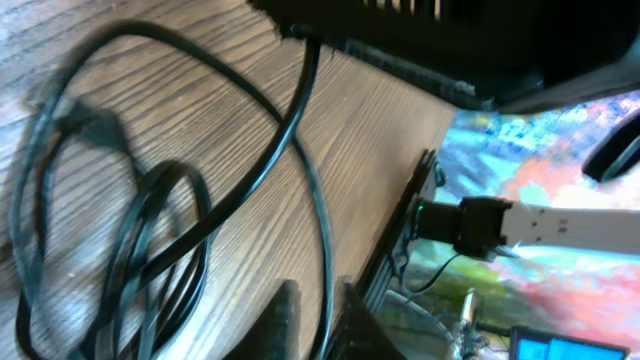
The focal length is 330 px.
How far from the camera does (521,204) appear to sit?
0.395 meters

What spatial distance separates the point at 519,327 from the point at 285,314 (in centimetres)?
160.0

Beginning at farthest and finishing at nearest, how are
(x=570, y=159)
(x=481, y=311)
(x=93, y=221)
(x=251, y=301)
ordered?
(x=481, y=311), (x=570, y=159), (x=251, y=301), (x=93, y=221)

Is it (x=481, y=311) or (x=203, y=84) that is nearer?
(x=203, y=84)

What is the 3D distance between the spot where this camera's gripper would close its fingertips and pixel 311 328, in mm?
293

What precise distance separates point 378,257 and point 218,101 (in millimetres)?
324

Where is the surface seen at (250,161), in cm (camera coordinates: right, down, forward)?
(-5.5, -1.5, 25.6)

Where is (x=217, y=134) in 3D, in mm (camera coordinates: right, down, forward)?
(-72, -32, 226)

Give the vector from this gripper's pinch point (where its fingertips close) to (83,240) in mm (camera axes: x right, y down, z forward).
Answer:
(-121, -3, 70)

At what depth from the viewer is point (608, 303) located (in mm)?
1185

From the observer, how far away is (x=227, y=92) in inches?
9.03

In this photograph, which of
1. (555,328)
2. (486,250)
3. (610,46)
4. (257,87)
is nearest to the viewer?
(610,46)

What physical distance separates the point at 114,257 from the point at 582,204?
1.236 meters

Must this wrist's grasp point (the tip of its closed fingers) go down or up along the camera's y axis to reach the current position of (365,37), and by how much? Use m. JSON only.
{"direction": "up", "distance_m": 0.073}

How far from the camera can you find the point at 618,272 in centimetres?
108.0

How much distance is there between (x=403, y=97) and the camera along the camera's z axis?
50.1cm

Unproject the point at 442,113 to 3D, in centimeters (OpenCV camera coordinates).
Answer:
(26.0, -14.4, 69.2)

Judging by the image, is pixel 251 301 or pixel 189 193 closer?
pixel 189 193

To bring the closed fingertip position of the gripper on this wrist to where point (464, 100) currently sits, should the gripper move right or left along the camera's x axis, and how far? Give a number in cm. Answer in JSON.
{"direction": "right", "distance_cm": 4.6}

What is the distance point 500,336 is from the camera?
1384 millimetres

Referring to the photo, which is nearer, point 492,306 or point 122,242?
point 122,242

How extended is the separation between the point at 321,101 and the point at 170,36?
161mm

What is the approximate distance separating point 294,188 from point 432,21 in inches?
9.26

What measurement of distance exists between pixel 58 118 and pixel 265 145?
0.140 metres

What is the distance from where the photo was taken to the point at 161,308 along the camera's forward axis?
0.205m

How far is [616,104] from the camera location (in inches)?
30.94

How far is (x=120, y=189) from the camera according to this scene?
0.582ft
